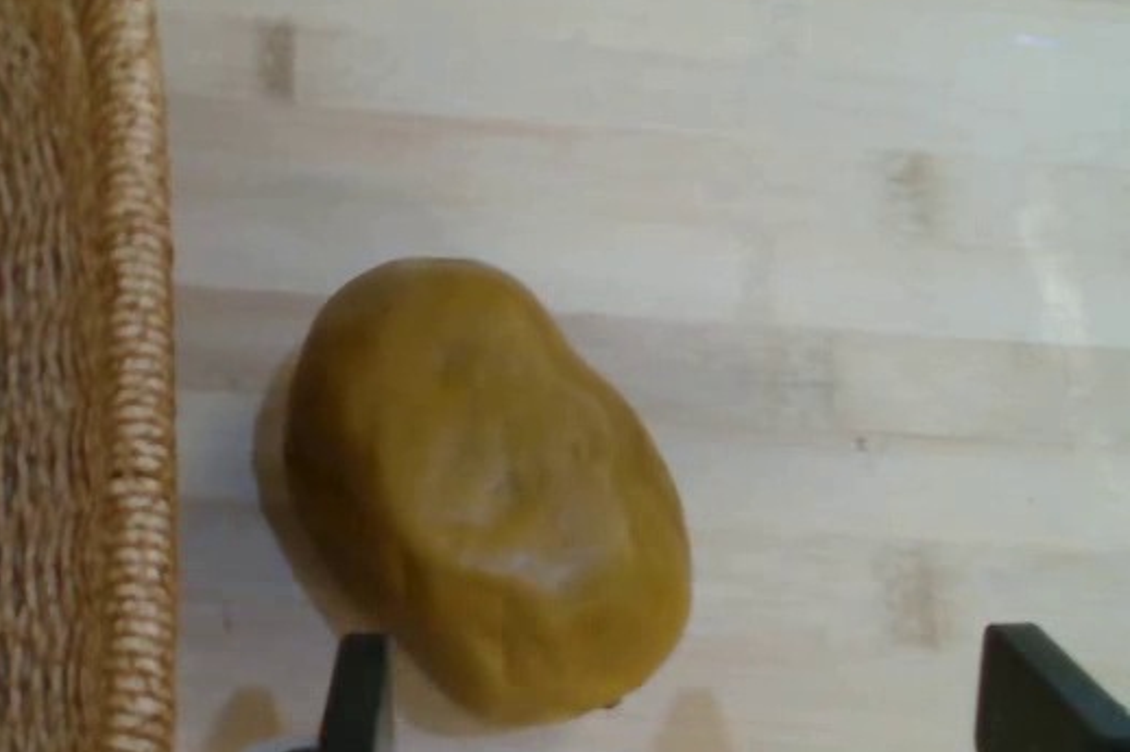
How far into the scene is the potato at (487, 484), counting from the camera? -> 0.224 metres
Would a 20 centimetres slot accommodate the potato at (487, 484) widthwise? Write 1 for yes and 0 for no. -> 1
